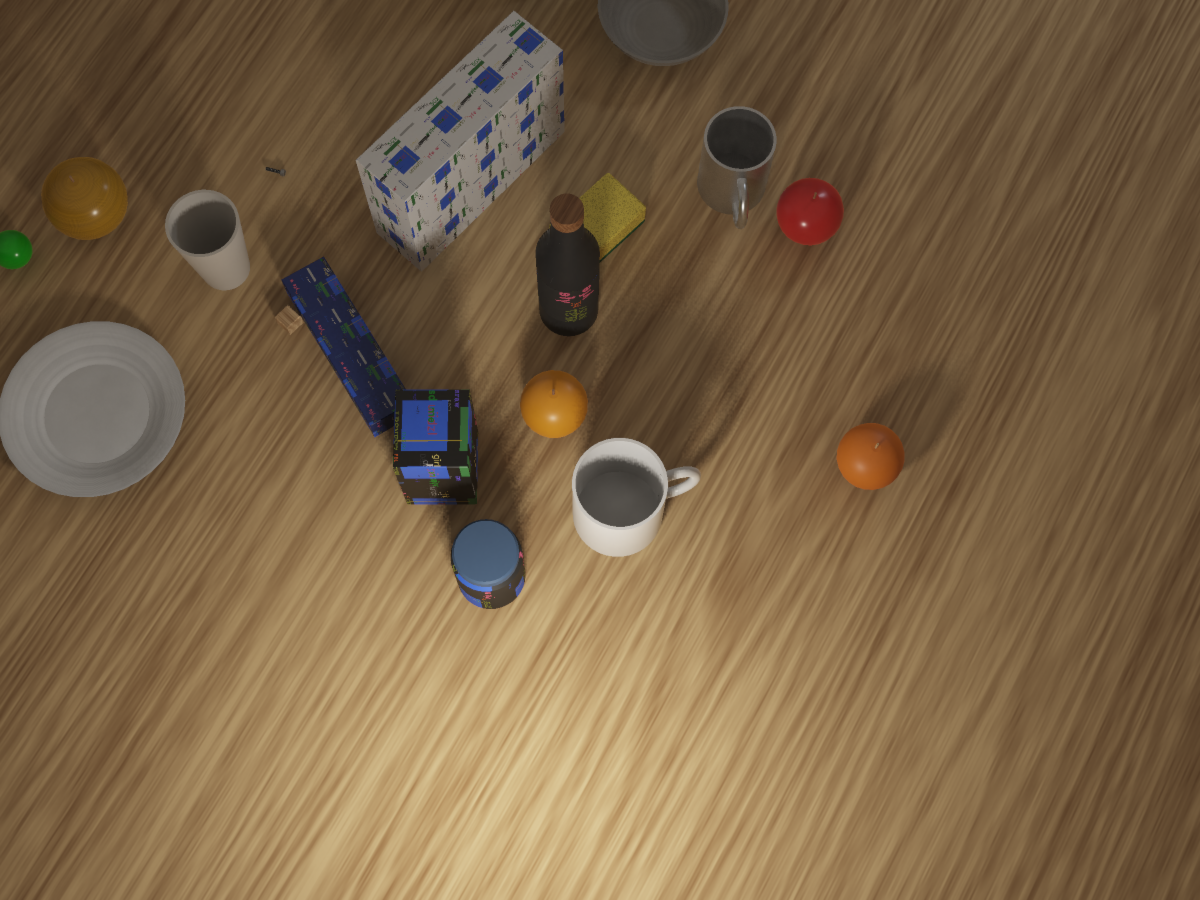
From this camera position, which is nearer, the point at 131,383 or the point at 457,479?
the point at 457,479

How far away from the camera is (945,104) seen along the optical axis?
1690 mm

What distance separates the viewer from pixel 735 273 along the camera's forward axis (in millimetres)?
1631

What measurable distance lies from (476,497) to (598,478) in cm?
12.0

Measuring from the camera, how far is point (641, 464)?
4.977 feet

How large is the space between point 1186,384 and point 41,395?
3.743 ft

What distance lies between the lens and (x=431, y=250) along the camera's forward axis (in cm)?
160.8

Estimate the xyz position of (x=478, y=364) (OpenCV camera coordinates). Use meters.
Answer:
(-0.122, -0.086, 1.598)

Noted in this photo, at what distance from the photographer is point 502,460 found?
156.9cm

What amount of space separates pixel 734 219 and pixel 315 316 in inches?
16.99

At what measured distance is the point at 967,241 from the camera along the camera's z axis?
1644 mm

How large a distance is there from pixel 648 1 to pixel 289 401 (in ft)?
1.904

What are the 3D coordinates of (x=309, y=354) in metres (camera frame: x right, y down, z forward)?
(-0.291, -0.096, 1.600)

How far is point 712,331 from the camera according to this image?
1612 mm

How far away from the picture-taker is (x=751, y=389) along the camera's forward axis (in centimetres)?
159.4
